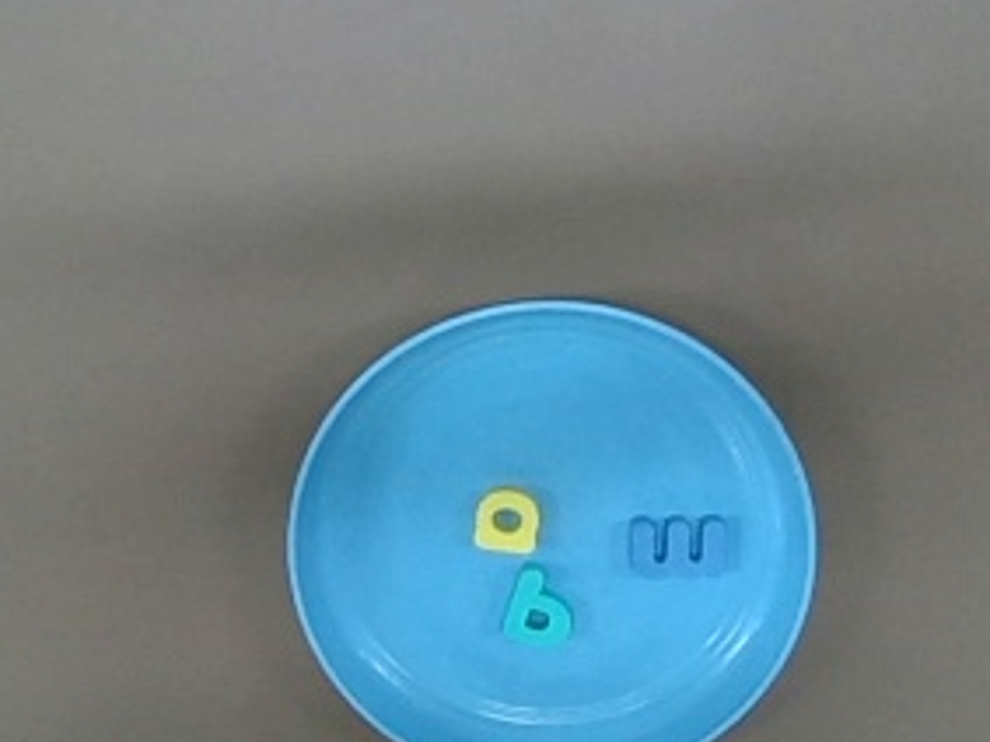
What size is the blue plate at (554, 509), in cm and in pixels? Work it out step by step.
Actual size: about 19.4 cm
Edge pixels: (372, 365), (728, 722)
Apparent size = sqrt((728 - 372)^2 + (722 - 365)^2) = 504 px
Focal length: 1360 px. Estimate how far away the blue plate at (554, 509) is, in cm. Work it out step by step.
Depth = focal length * actual size / apparent size = 1360 * 19.4 / 504 = 52.3 cm
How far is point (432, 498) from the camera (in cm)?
52.4
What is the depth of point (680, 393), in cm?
50.9
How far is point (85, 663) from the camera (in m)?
0.55
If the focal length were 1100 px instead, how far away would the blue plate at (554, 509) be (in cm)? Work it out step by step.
Depth = focal length * actual size / apparent size = 1100 * 19.4 / 504 = 42.3 cm
